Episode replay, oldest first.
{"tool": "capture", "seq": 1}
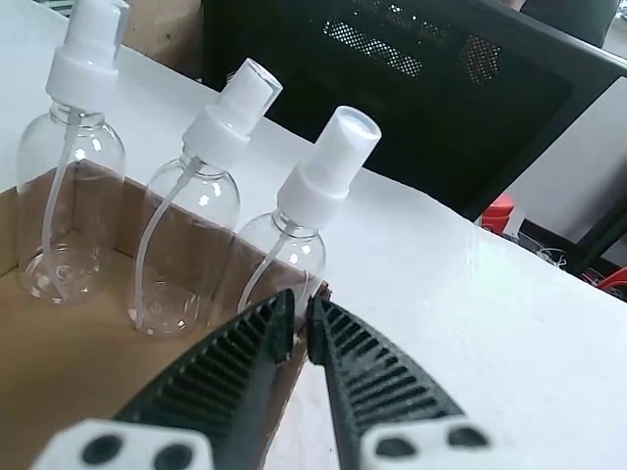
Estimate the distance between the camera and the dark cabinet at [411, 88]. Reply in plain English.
The depth is 21.0 inches.

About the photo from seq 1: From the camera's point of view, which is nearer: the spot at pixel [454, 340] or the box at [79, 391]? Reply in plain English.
It looks like the box at [79, 391] is nearer.

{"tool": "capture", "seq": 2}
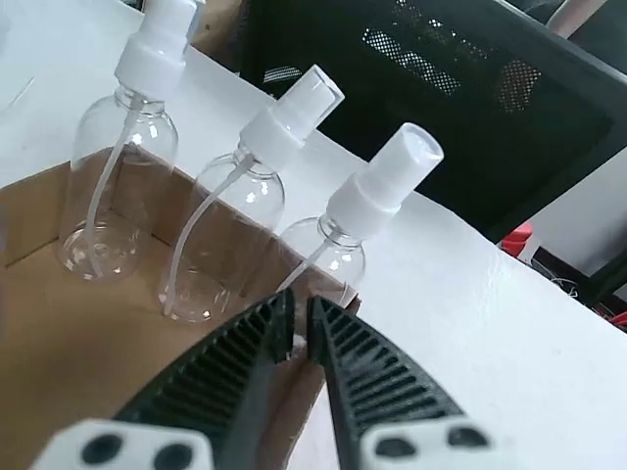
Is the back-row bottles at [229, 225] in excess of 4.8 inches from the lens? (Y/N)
Y

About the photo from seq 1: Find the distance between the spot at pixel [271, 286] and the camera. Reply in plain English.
Approximately 7.8 inches.

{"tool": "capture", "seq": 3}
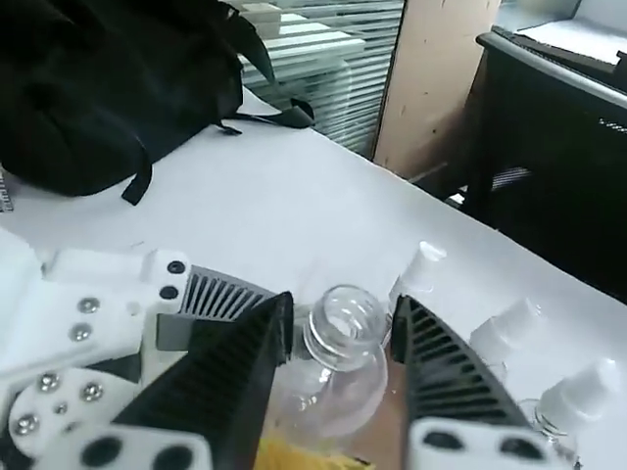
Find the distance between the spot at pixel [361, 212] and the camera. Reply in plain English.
About 20.5 inches from the camera.

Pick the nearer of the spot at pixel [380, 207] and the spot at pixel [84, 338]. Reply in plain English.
Should be the spot at pixel [84, 338].

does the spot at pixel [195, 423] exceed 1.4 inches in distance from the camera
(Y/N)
Y

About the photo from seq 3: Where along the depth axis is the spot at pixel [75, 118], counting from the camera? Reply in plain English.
The spot at pixel [75, 118] sits about 17.2 inches away.

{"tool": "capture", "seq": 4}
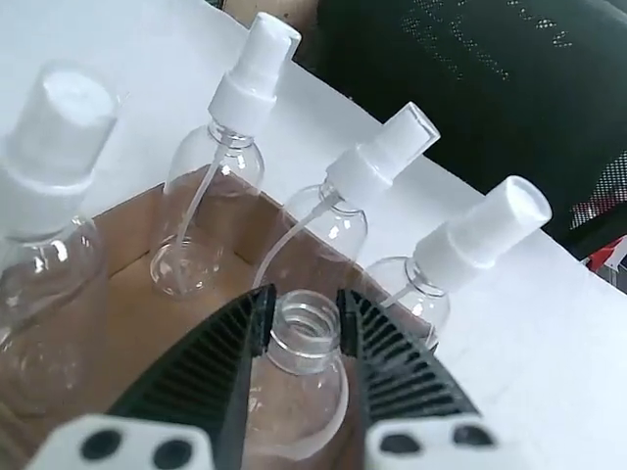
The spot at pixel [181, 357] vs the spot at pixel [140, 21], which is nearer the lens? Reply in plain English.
The spot at pixel [181, 357] is the nearer one.

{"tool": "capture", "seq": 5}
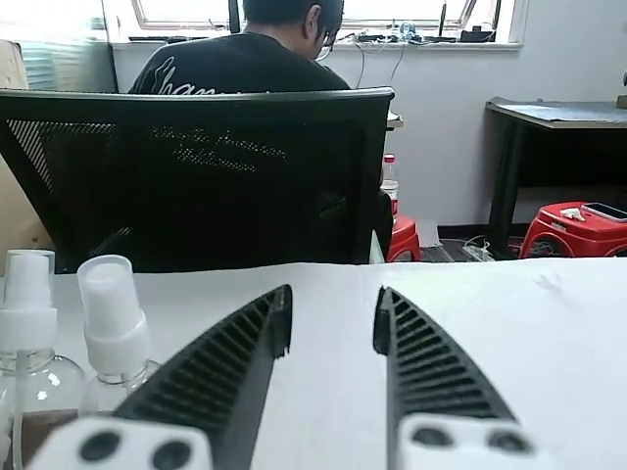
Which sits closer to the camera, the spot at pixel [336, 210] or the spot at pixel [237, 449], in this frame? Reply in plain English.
The spot at pixel [237, 449] is nearer the lens.

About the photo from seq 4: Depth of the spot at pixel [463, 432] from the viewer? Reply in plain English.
It's 3.1 inches away.

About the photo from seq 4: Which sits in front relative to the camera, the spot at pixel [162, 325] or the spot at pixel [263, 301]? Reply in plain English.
That would be the spot at pixel [263, 301].

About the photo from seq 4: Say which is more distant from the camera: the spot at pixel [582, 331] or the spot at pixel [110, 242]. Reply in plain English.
I think the spot at pixel [582, 331].

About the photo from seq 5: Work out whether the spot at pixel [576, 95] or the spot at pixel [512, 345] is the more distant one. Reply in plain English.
My answer is the spot at pixel [576, 95].

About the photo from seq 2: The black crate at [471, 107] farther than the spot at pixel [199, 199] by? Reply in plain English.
Depth difference is 12.3 inches.

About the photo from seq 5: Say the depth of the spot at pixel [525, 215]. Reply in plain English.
Close to 81.4 inches.

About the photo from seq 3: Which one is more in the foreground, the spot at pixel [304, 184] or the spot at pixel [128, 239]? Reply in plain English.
The spot at pixel [128, 239] is closer.

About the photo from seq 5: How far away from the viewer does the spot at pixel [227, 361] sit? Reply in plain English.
3.9 inches, roughly.

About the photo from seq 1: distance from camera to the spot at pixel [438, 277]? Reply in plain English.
I'd say 15.3 inches.

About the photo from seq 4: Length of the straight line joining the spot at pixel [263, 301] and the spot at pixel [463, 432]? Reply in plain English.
They're about 2.7 inches apart.

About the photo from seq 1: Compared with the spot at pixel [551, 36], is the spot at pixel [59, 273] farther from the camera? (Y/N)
N

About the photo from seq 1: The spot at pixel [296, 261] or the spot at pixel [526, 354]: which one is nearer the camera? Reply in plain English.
The spot at pixel [296, 261] is nearer the lens.

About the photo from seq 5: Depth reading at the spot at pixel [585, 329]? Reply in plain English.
That's 15.2 inches.

